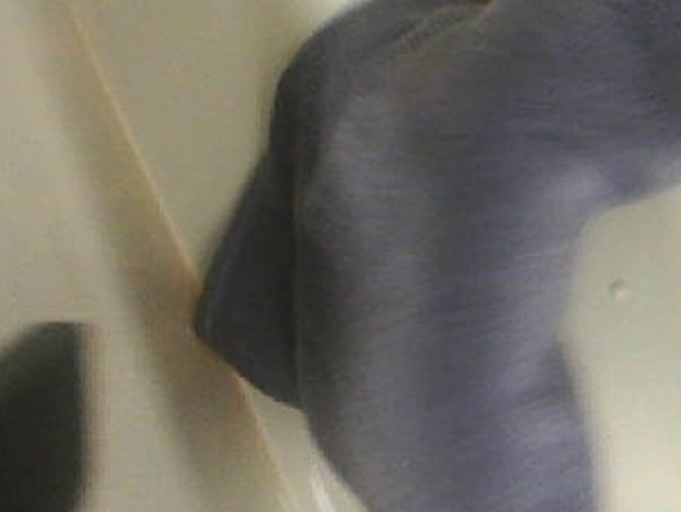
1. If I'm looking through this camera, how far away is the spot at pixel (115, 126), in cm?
32.0 centimeters
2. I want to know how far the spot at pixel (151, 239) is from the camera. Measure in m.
0.320 meters
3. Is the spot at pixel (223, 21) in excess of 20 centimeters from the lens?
yes
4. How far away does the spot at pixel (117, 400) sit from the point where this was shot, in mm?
327 millimeters
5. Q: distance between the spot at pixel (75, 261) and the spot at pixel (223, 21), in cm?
7.8 centimeters
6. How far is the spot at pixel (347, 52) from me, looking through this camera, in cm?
29.8 centimeters
